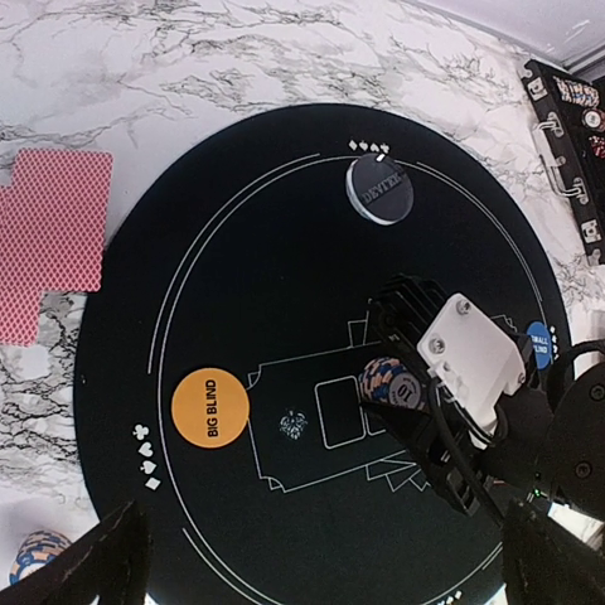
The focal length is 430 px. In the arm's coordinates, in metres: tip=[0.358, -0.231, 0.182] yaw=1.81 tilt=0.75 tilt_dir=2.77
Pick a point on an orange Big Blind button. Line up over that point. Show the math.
Orange Big Blind button: pixel (209, 400)
Going straight down, the gripper lands at: (195, 441)
Error right in the picture ≈ 0.009 m
Error up in the picture ≈ 0.026 m
Picture right, in the arm's axes = (cos(yaw), sin(yaw)) = (cos(1.81), sin(1.81)) = (-0.237, 0.972)
Picture up, in the arm's axes = (-sin(yaw), cos(yaw)) = (-0.972, -0.237)
Move = error right · picture right + error up · picture up = 0.009 · (-0.237, 0.972) + 0.026 · (-0.972, -0.237) = (-0.027, 0.003) m
New position = tip + move = (0.358, -0.231) + (-0.027, 0.003) = (0.331, -0.228) m
Distance to move = √((-0.027)² + 0.003²) = 0.027 m
Lined up already (within 0.02 m)? 0.027 ≥ 0.02, so no
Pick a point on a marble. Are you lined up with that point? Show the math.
Marble: pixel (134, 81)
Going straight down, the gripper lands at: (195, 441)
Error right in the picture ≈ -0.059 m
Error up in the picture ≈ 0.246 m
Picture right, in the arm's axes = (cos(yaw), sin(yaw)) = (cos(1.81), sin(1.81)) = (-0.237, 0.972)
Picture up, in the arm's axes = (-sin(yaw), cos(yaw)) = (-0.972, -0.237)
Move = error right · picture right + error up · picture up = -0.059 · (-0.237, 0.972) + 0.246 · (-0.972, -0.237) = (-0.225, -0.116) m
New position = tip + move = (0.358, -0.231) + (-0.225, -0.116) = (0.133, -0.347) m
Distance to move = √((-0.225)² + (-0.116)²) = 0.253 m
Lined up (within 0.02 m)? 0.253 ≥ 0.02, so no
